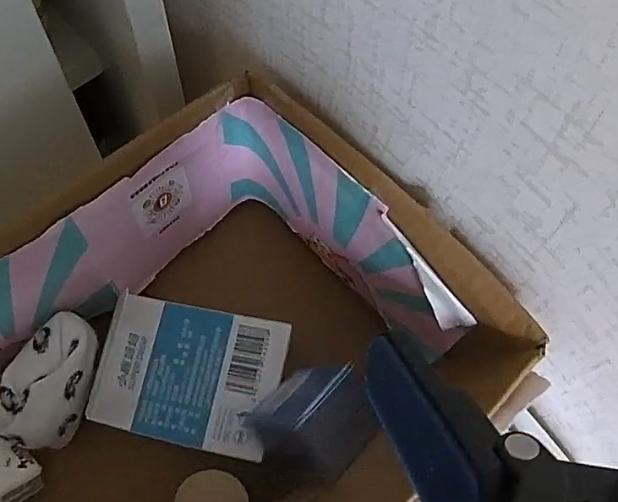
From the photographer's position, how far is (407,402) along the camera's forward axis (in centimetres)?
9.5

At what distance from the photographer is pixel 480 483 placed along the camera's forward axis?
7.0 cm

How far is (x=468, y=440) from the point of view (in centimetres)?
7.9

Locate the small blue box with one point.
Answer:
(309,419)

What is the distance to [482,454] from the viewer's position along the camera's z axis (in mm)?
75
